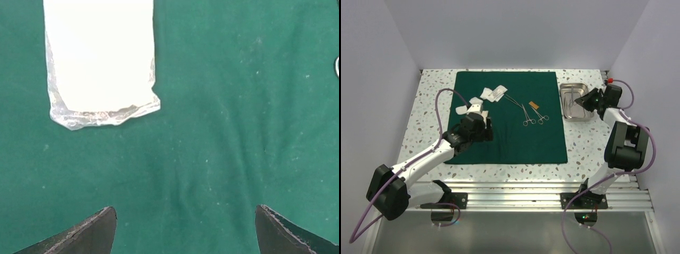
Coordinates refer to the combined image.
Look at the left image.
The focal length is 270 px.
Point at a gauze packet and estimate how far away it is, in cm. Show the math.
Position in the image: (101, 60)
Edges: (47, 64), (154, 58)
Apparent size = sqrt((154 - 47)^2 + (64 - 58)^2) = 107 px
Real size: about 8.7 cm
Depth = focal length * real size / apparent size = 270 * 8.7 / 107 = 22.0 cm
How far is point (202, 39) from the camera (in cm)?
25.1
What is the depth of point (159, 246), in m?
0.246
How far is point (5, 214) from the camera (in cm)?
22.0
